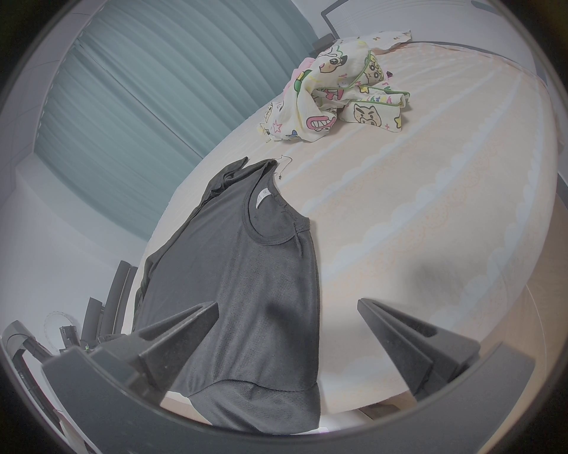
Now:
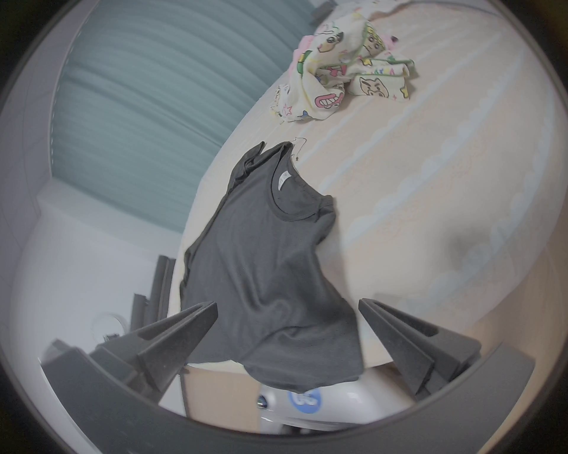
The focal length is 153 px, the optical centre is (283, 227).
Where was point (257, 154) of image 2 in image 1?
[238, 169]
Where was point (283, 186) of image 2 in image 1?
[261, 204]
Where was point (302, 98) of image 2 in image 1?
[294, 117]
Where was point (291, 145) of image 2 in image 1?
[276, 163]
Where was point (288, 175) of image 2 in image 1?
[268, 192]
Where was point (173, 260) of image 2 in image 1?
[135, 268]
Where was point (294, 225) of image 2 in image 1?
[270, 248]
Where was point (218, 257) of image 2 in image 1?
[180, 273]
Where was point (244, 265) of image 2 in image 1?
[208, 287]
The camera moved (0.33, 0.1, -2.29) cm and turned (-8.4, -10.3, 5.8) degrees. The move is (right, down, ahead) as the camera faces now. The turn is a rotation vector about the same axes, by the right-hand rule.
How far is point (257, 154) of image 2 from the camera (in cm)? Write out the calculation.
In image 1: (238, 169)
Lens distortion: small
Without the rotation = (238, 169) rotated by (8.4, 10.3, -5.8) degrees = (258, 148)
Disparity in y = 148 - 154 = -6 px, too small to triangulate
Depth ≈ 37.5 cm
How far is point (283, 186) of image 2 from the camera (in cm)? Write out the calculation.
In image 1: (261, 204)
Lens distortion: small
Without the rotation = (261, 204) rotated by (8.4, 10.3, -5.8) degrees = (285, 182)
Disparity in y = 182 - 186 = -4 px, too small to triangulate
Depth ≈ 23.5 cm
